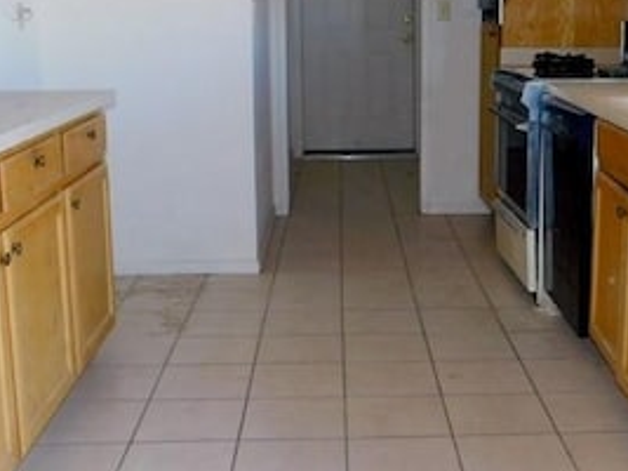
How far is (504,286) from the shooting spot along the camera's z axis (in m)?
4.18

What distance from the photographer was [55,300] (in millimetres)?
2801

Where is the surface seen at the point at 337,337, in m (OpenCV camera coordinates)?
(0.09, 0.37, 3.61)

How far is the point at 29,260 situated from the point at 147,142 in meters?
1.90

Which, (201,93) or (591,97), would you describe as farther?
(201,93)

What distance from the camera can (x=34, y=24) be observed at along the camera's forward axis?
4.20m

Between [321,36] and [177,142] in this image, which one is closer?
[177,142]

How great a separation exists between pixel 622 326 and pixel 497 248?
1828mm

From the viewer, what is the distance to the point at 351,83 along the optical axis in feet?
24.4

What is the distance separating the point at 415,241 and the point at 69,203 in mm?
2405

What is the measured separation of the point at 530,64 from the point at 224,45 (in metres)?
1.51

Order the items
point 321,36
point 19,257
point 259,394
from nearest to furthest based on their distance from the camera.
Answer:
1. point 19,257
2. point 259,394
3. point 321,36

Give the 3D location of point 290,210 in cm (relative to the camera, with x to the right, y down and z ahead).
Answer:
(-13, -15, 578)

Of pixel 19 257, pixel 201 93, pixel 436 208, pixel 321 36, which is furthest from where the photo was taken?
pixel 321 36

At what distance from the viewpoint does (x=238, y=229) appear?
14.7ft

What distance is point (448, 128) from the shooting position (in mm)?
5500

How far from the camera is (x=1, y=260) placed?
236cm

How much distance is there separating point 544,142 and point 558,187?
21cm

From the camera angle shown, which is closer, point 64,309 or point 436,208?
point 64,309

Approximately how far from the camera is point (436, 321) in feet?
12.3

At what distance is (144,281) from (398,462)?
2.05 metres

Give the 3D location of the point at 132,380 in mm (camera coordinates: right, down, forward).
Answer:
(-582, 465, 3269)

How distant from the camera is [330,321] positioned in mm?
3805
